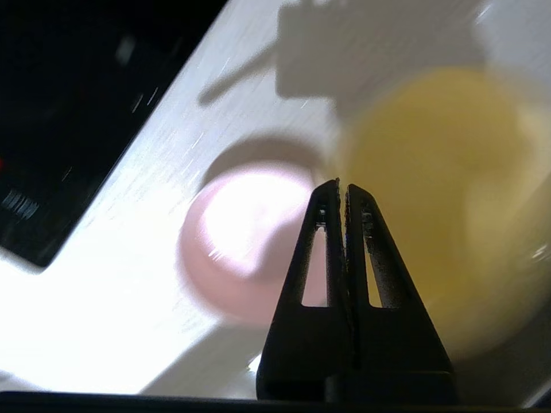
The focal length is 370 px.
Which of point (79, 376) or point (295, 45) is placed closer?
point (295, 45)

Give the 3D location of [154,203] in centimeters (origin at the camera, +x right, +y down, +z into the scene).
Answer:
(-9.3, -0.2, 29.9)

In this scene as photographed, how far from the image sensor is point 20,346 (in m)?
0.329

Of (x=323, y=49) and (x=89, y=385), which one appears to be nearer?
(x=323, y=49)

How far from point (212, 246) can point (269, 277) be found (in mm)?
53

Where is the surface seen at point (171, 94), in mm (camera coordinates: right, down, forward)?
(-73, -81, 276)

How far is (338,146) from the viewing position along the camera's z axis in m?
0.293

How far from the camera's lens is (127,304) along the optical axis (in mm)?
322

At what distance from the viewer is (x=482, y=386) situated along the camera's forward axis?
0.656 m

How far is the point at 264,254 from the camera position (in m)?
0.313

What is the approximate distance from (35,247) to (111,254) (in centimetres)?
5.4

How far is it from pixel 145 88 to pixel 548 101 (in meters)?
0.319

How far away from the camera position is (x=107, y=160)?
28.5cm

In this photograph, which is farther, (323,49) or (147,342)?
(147,342)

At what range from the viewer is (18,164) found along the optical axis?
281mm

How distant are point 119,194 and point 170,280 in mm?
80

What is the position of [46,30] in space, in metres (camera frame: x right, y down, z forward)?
(-0.149, -0.115, 0.257)

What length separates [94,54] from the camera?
0.263 meters

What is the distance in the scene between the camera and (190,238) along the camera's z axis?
0.299m

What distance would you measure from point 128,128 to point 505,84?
0.294 m

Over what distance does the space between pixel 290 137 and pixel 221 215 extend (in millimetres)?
82
